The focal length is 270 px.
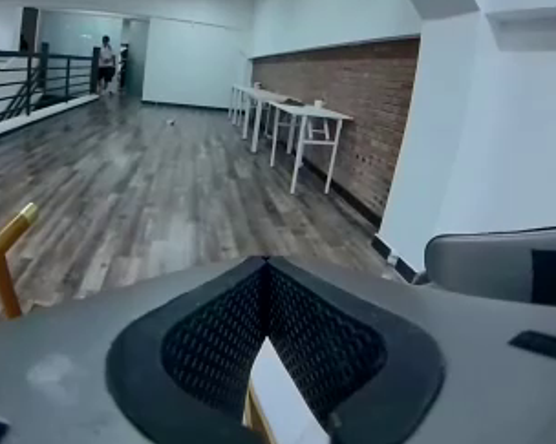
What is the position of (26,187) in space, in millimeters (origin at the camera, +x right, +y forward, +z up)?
(-1893, 1683, 117)

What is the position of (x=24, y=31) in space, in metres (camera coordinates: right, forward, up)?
(-5.004, 3.279, 3.235)

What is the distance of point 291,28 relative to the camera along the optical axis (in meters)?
3.125

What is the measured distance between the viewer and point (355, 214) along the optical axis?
7.562 ft

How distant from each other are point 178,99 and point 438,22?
5.056 meters

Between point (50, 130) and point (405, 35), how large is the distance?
13.555 ft

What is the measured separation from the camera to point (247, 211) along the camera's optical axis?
212.2 centimetres

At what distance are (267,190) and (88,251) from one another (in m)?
1.536

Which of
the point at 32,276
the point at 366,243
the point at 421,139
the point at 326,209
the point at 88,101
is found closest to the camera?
the point at 32,276

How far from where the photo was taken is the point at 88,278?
1.211 metres

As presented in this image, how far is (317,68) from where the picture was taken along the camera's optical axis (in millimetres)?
2862

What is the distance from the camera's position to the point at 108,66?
13.849ft

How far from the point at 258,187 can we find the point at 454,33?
1.931m

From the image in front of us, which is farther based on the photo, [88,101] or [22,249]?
[88,101]

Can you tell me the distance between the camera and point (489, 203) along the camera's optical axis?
1257mm

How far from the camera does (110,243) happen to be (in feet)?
4.808

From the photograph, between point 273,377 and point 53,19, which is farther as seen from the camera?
point 53,19

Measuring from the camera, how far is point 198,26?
4358mm

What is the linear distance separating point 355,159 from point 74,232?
2.163 m

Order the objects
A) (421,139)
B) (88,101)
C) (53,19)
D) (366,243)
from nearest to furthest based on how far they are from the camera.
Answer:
(421,139) → (366,243) → (53,19) → (88,101)

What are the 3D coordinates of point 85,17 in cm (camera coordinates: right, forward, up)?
(-375.8, 357.9, 361.5)

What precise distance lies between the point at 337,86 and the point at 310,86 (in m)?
0.653

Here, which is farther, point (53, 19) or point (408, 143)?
point (53, 19)
